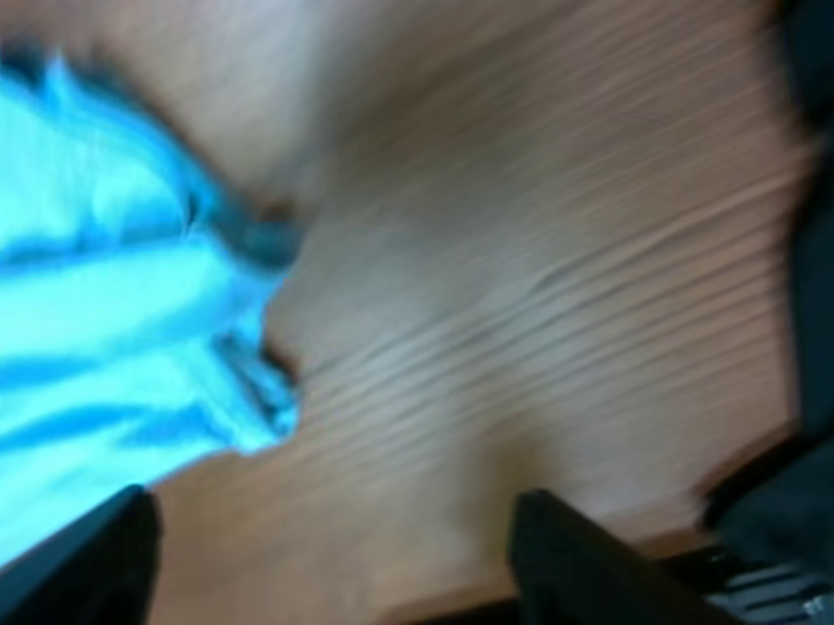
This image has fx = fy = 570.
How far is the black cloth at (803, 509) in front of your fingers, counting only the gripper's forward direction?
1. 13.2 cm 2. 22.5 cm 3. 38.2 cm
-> 1
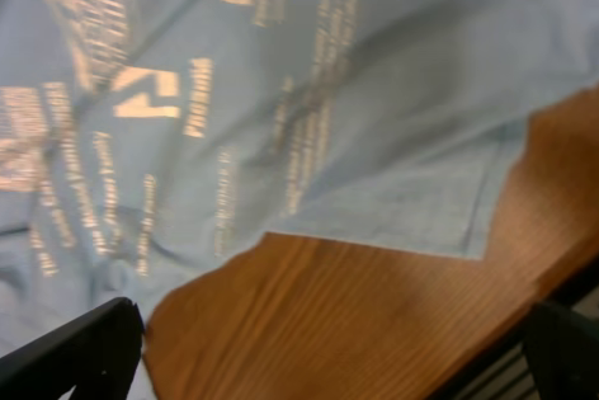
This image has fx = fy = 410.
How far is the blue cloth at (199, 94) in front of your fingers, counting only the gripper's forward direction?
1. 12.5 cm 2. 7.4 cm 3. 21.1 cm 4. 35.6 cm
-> 3
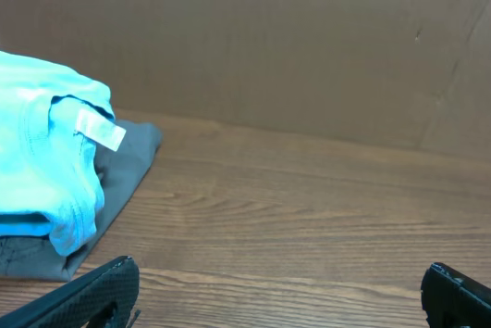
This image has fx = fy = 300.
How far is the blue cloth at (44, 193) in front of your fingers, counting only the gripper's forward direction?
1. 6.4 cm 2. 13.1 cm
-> 2
